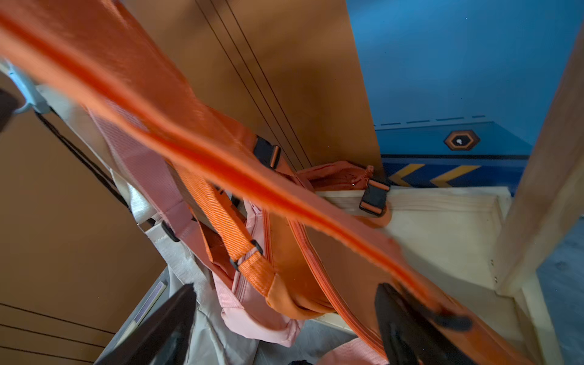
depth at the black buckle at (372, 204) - 39 cm
